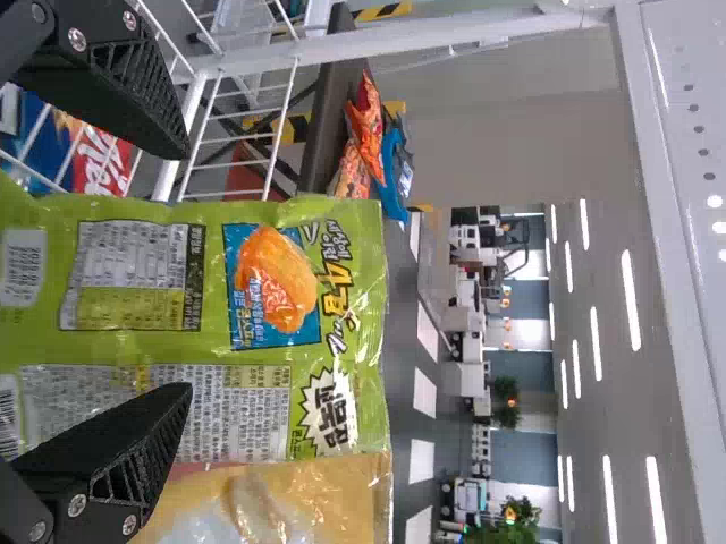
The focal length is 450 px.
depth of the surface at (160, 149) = 14.7 centimetres
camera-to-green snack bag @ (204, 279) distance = 22.8 centimetres
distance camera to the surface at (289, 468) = 21.5 centimetres
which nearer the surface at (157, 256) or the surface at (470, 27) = The surface at (157, 256)
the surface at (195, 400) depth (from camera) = 22.8 centimetres
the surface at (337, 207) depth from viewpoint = 27.1 centimetres
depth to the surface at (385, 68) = 185.3 centimetres
